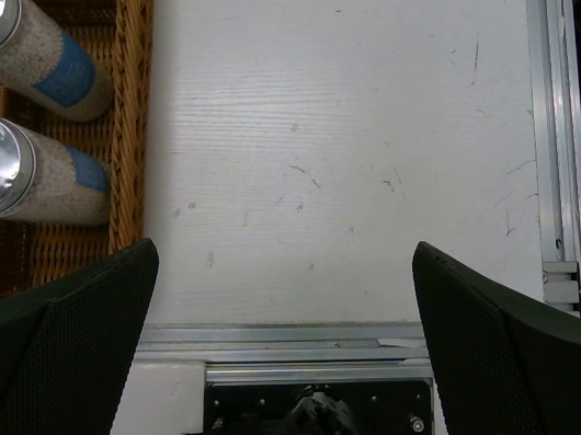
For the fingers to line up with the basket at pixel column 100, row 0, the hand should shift 166 millimetres to the left.
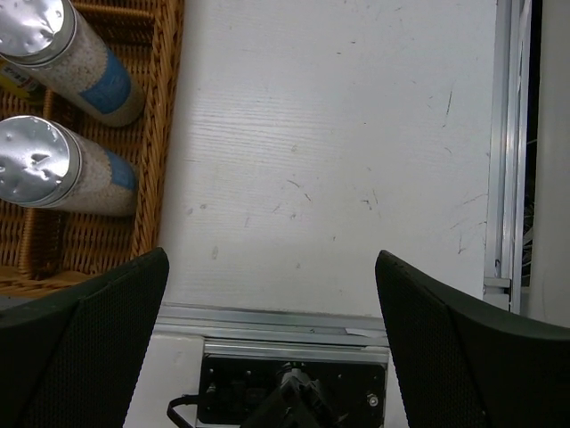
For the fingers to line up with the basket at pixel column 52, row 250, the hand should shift 226 millimetres to the left.
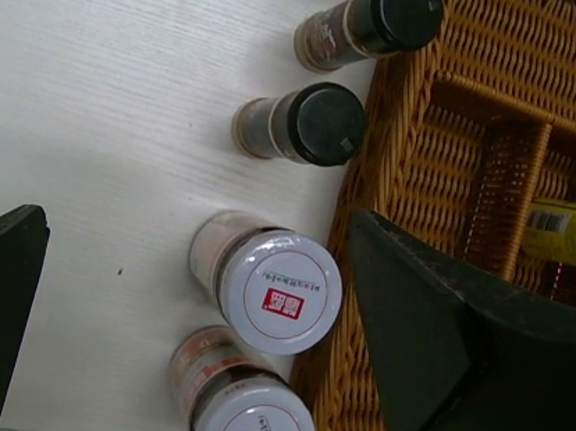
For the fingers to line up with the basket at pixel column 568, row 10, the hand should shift 272 millimetres to the right.
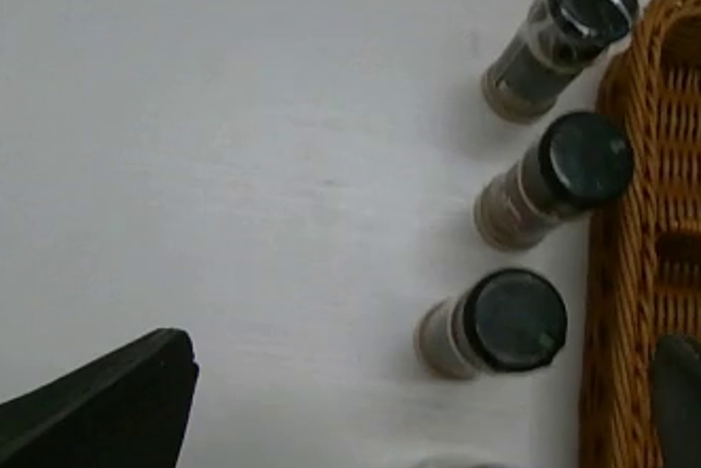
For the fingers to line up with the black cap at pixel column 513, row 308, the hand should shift 29 millimetres to the right.
